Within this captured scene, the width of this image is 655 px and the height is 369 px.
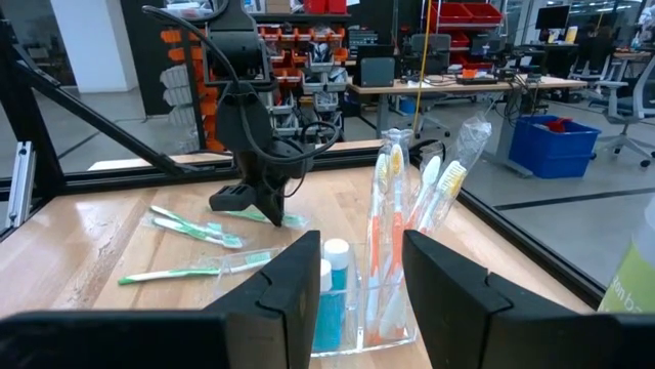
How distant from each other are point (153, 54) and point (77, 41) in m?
1.807

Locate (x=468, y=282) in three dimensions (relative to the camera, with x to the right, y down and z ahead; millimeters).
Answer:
(29, 20, 70)

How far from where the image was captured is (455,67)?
3.141 metres

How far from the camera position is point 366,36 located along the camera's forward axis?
316.2cm

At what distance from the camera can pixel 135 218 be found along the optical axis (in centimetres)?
53.6

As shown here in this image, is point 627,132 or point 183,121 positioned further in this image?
point 627,132

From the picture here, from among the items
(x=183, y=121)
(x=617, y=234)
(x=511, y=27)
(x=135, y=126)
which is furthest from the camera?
(x=511, y=27)

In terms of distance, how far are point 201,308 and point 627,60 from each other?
17.652 ft

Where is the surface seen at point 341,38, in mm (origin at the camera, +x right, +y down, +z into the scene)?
(73, -990, 2222)

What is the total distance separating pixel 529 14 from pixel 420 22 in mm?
2015

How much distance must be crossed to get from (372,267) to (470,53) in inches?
184.71

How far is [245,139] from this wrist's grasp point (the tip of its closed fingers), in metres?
0.288

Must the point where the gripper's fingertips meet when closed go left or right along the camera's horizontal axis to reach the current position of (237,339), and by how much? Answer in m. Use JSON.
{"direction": "left", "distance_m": 0.021}

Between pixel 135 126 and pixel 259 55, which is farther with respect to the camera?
pixel 135 126

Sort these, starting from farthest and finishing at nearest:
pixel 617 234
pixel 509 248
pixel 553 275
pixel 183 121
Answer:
pixel 183 121 → pixel 617 234 → pixel 509 248 → pixel 553 275

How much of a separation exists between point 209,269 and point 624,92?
4.060 metres

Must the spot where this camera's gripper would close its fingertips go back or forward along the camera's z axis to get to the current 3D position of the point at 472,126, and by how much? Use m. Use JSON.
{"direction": "forward", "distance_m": 0.177}

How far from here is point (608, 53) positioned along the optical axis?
4.083 meters

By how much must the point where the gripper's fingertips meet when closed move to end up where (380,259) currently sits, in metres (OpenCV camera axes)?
(0.038, 0.054, 0.217)

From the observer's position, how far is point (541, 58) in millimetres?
3327

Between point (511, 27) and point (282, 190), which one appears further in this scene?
point (511, 27)

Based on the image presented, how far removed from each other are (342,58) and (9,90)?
6.528 ft

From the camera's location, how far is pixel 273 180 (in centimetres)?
44.5

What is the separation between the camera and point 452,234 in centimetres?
49.4

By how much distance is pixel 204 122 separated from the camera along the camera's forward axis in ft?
8.702

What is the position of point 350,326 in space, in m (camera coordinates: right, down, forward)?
(0.020, 0.137, 0.324)

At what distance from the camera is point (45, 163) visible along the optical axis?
588 mm
